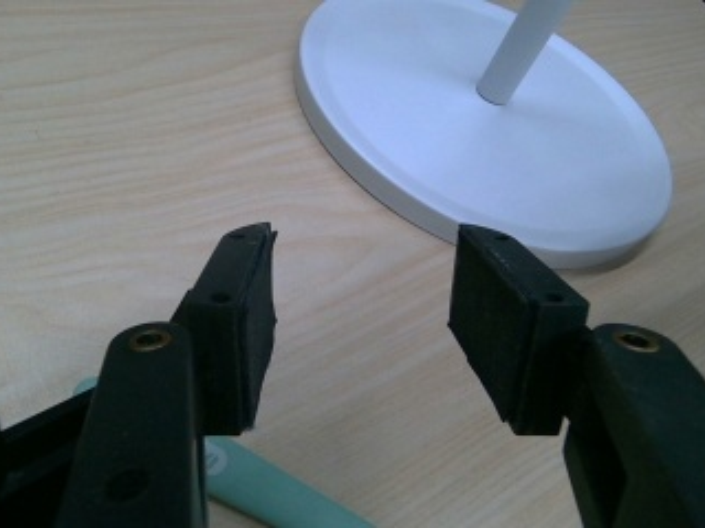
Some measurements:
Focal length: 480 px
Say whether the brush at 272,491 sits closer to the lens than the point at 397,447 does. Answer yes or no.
yes
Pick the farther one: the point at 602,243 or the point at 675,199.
the point at 675,199
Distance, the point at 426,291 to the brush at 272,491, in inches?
roughly 3.6 inches
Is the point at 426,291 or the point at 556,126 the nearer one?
the point at 426,291
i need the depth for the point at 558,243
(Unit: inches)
roughly 8.1 inches
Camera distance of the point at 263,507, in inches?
roughly 4.9 inches
